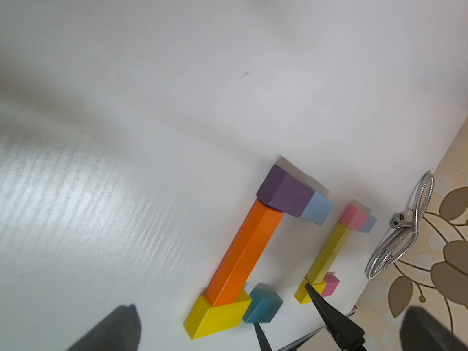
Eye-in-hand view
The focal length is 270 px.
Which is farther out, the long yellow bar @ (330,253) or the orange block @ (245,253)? Between the long yellow bar @ (330,253) and the orange block @ (245,253), the more distant from the lens is the long yellow bar.
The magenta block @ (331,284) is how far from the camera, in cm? The magenta block @ (331,284) is at a depth of 44.3 cm.
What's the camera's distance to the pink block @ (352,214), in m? From the lens, the pink block @ (352,214) is about 0.376 m away.
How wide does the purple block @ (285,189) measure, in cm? In reality, the purple block @ (285,189) is 2.8 cm wide.
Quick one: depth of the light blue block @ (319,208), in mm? The light blue block @ (319,208) lies at roughly 284 mm from the camera.
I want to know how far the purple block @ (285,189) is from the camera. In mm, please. The estimated depth of the purple block @ (285,189) from the camera is 223 mm.
